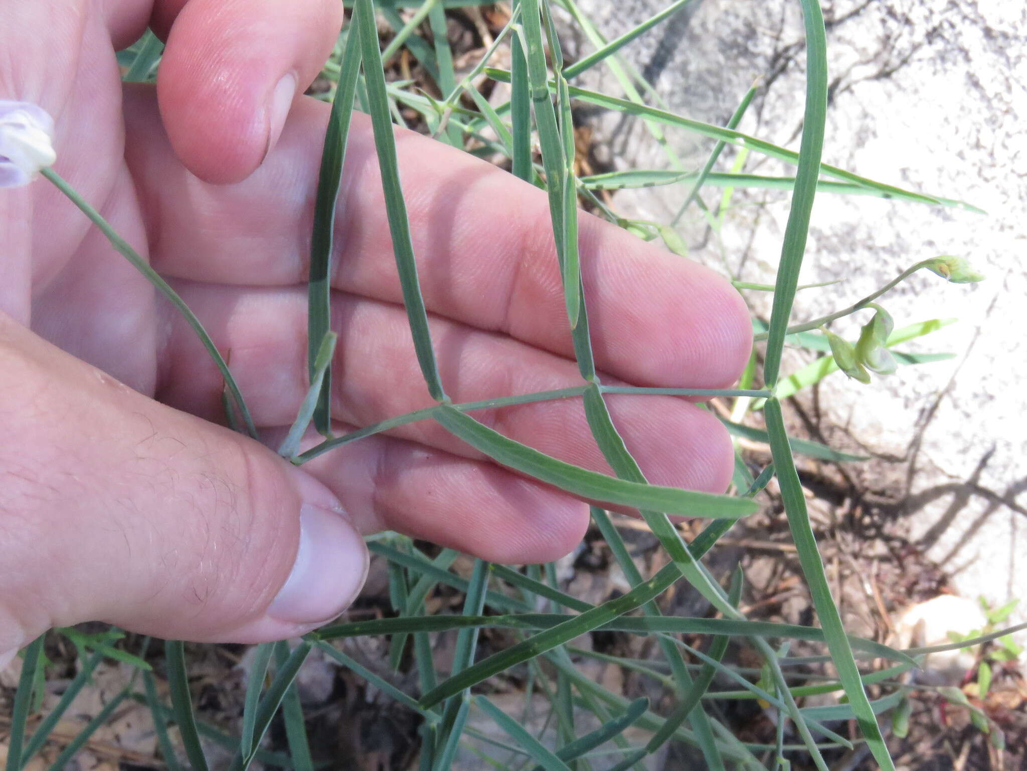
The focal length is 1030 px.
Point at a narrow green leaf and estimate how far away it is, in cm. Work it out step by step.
Location: (735, 141)
Edges: (489, 67), (982, 211)
Span in pixels = √((982 - 489)² + (211 - 67)²) = 514 px
Physical span ≈ 7.6 cm
Depth = focal length × physical span / span in pixels = 1030 × 7.6 / 514 = 15.2 cm
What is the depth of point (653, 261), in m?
0.141
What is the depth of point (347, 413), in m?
0.164
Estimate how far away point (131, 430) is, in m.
0.111
